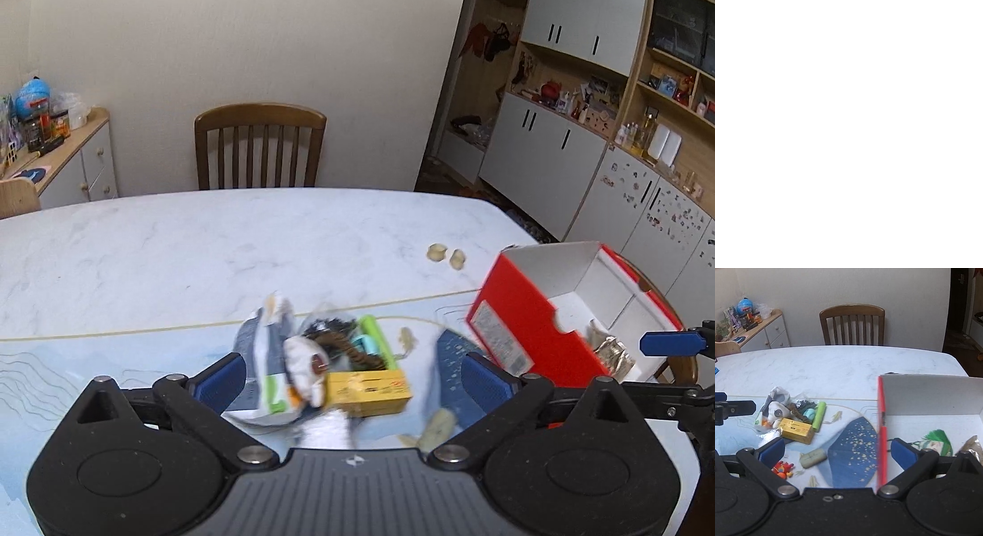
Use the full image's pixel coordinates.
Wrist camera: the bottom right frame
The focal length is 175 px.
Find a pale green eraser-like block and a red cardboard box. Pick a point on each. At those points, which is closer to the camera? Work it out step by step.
Pale green eraser-like block: pixel (813, 456), depth ≈ 31.0 cm
Red cardboard box: pixel (881, 426), depth ≈ 24.9 cm
Comparison: 24.9 < 31.0
Closer: red cardboard box
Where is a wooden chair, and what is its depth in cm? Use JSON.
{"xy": [851, 324], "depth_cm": 119.7}
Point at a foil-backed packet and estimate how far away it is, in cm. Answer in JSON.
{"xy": [979, 451], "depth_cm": 24.0}
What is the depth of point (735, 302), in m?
1.044
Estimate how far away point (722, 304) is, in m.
0.915
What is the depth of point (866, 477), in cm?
28.6
